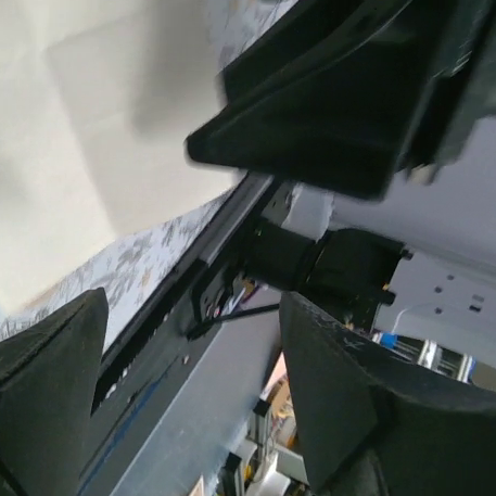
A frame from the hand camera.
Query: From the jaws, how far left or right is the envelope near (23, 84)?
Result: left 7.1 cm
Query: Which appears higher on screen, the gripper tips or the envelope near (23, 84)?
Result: the envelope near (23, 84)
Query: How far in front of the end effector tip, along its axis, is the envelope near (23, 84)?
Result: 9.4 cm
